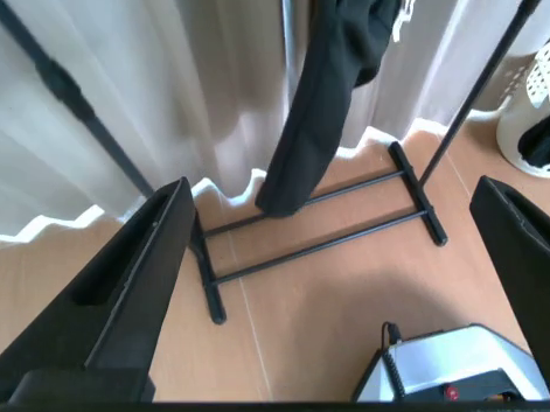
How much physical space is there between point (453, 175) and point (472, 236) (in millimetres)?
237

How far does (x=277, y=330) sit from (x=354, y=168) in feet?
2.060

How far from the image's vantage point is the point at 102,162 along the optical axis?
111.5 centimetres

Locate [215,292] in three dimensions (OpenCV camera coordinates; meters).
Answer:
(-0.184, 0.271, 1.215)

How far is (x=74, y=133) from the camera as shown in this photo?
3.191 ft

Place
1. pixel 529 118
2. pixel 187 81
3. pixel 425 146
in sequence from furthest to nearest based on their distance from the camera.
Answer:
1. pixel 425 146
2. pixel 529 118
3. pixel 187 81

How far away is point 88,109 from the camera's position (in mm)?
553

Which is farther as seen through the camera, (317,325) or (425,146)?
(425,146)

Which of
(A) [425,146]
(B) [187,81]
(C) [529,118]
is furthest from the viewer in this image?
(A) [425,146]

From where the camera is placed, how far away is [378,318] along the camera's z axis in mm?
1161

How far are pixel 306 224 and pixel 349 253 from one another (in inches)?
6.96

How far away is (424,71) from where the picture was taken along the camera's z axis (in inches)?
40.84

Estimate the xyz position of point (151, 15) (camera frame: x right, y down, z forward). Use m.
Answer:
(-0.226, -0.350, 0.720)

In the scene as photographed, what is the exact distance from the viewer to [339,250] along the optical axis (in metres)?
1.262

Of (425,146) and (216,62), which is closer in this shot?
(216,62)

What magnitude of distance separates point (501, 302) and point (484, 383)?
0.392m

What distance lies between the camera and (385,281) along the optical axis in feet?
3.950

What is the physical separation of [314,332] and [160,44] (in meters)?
0.874

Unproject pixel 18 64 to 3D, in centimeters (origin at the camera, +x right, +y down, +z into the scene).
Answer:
(-48.6, -26.9, 76.5)

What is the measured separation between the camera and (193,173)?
1287 mm

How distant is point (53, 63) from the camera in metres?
0.478

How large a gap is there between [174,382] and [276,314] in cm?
34.8

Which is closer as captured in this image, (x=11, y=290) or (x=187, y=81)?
(x=187, y=81)
